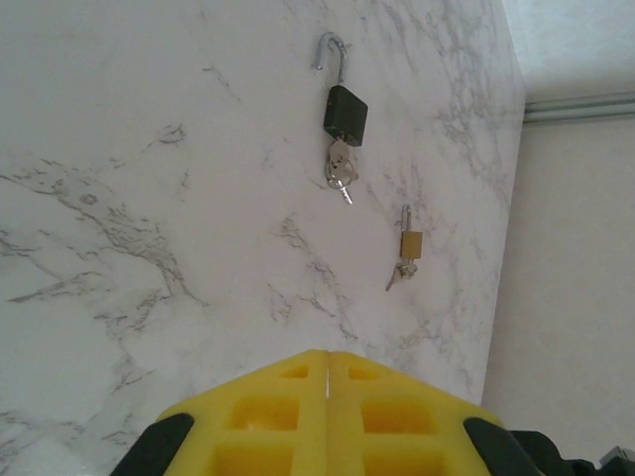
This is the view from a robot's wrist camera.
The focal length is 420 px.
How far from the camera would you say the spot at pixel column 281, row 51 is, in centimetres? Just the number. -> 23
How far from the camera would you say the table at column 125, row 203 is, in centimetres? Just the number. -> 16
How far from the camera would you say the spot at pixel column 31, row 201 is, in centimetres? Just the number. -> 14
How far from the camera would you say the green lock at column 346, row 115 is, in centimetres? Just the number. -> 26
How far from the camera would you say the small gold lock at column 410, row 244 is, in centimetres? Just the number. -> 37
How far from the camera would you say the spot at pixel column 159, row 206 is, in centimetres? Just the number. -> 17
